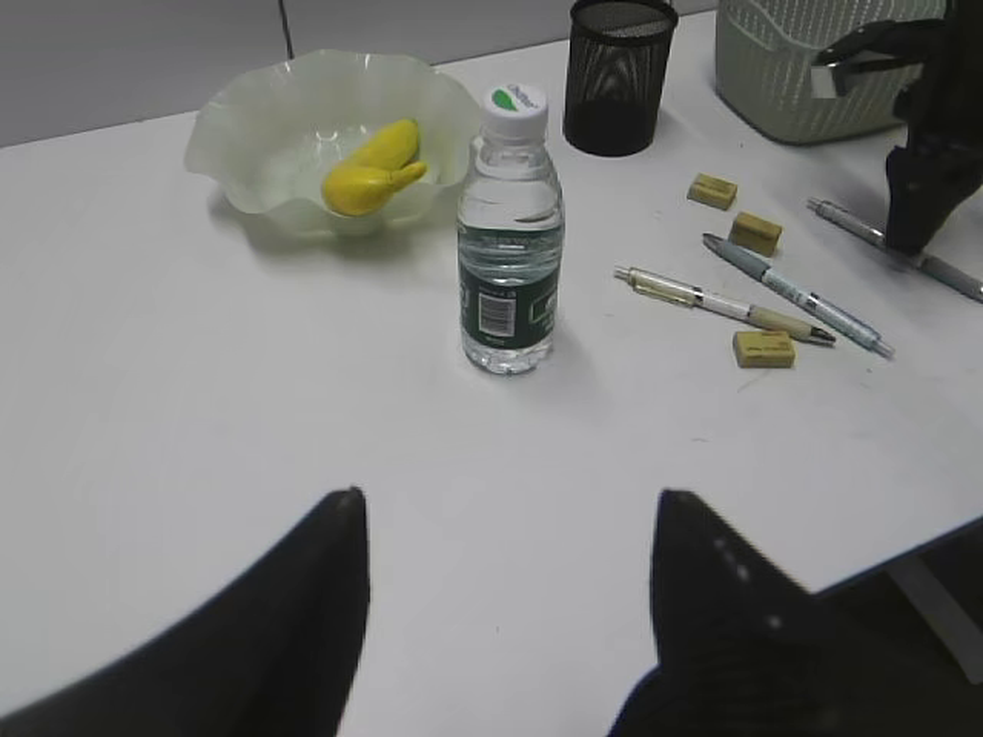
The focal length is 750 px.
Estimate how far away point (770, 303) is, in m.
0.51
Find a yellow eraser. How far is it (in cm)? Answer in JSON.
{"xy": [756, 349], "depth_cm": 46.7}
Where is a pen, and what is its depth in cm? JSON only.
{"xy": [647, 283], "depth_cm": 51.1}
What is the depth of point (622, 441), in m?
0.43
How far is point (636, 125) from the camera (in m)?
0.61
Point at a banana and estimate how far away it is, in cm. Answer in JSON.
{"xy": [357, 191], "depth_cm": 47.5}
